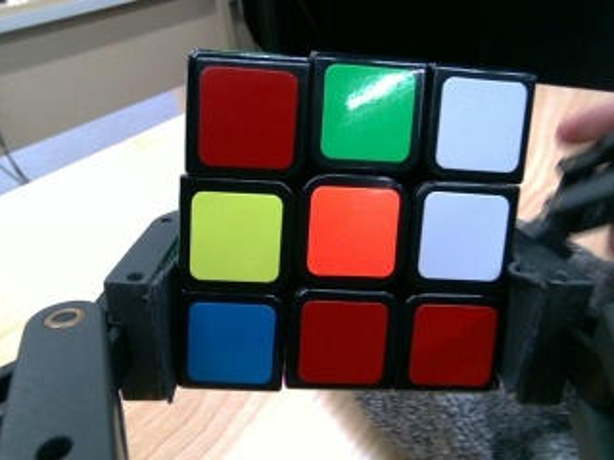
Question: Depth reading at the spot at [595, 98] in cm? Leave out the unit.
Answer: 42.9

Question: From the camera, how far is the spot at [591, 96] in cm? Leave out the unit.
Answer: 43.7

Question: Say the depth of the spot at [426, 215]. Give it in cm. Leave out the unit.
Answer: 7.9

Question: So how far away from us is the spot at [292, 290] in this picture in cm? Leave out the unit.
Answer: 8.1

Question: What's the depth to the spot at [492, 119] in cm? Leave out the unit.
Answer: 7.8

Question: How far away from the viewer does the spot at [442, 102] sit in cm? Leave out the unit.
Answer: 7.6

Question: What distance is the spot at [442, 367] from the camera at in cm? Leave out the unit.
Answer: 8.2

